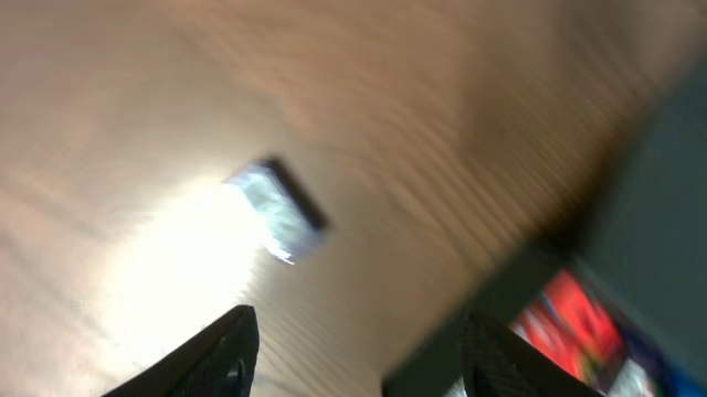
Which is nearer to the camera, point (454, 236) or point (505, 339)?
point (505, 339)

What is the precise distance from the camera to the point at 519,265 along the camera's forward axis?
11.55 inches

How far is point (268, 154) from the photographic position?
0.29m

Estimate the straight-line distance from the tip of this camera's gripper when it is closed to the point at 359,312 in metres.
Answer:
0.23

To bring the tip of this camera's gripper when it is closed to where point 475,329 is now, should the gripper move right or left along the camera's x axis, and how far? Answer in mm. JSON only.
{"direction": "right", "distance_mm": 29}

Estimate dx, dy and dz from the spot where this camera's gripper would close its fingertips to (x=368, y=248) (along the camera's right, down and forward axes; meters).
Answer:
(0.011, 0.008, 0.211)

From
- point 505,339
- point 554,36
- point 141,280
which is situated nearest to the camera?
point 505,339

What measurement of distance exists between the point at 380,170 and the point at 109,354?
0.29 metres

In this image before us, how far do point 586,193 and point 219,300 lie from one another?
1.076ft

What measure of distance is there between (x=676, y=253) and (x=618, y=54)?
0.525 feet

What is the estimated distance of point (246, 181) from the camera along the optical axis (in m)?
0.28

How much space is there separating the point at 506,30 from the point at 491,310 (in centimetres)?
22.4

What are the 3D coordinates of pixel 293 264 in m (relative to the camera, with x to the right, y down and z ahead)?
(-0.054, 0.056, 0.308)

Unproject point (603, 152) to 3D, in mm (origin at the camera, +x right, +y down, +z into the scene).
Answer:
(206, -39, 297)

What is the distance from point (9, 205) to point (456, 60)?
392 millimetres

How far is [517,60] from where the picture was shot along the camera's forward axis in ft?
0.94

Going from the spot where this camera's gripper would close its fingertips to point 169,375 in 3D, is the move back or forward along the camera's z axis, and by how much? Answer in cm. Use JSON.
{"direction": "back", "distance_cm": 3.6}

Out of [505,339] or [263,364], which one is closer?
[505,339]

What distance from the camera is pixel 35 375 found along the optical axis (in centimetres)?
32.2

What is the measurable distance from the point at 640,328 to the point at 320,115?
270 millimetres

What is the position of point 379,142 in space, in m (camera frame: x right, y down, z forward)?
(0.019, -0.046, 0.295)

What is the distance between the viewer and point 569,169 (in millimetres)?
298

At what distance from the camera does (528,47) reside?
0.28 meters

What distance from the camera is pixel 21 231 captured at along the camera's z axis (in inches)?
11.95

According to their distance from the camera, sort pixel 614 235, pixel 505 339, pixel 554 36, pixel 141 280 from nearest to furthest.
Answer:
1. pixel 505 339
2. pixel 614 235
3. pixel 554 36
4. pixel 141 280

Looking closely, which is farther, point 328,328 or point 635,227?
point 328,328

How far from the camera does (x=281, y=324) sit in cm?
31.6
